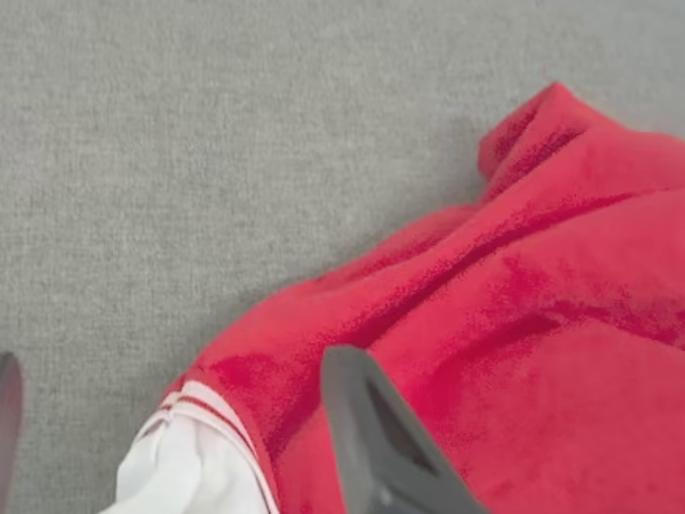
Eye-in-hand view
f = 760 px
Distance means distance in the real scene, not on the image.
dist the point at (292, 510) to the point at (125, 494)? approximately 4.8cm
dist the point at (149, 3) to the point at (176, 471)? approximately 21.5cm
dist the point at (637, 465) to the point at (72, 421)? approximately 16.4cm
